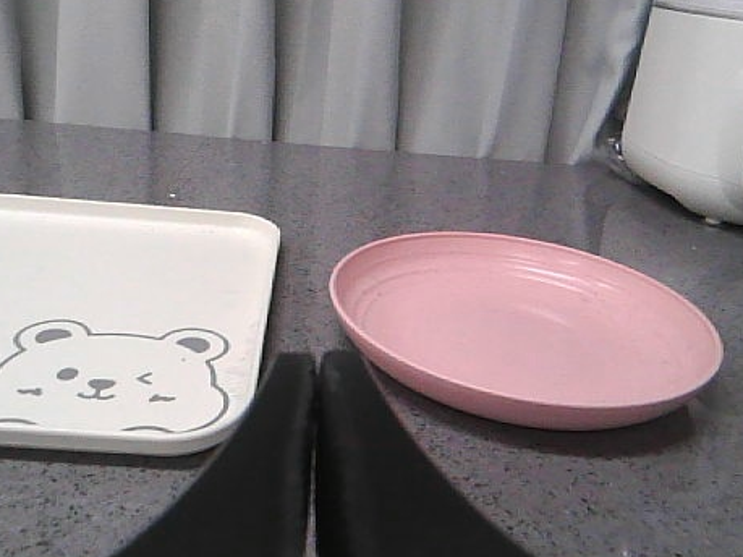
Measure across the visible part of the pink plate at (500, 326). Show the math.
Actual span ≈ 18.6 cm
Edges: (330, 293), (717, 370)
Span in the image = sqrt((717 - 330)^2 + (370 - 293)^2) = 395 px
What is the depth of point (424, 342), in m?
0.420
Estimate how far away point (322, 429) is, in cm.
9.7
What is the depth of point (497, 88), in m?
0.808
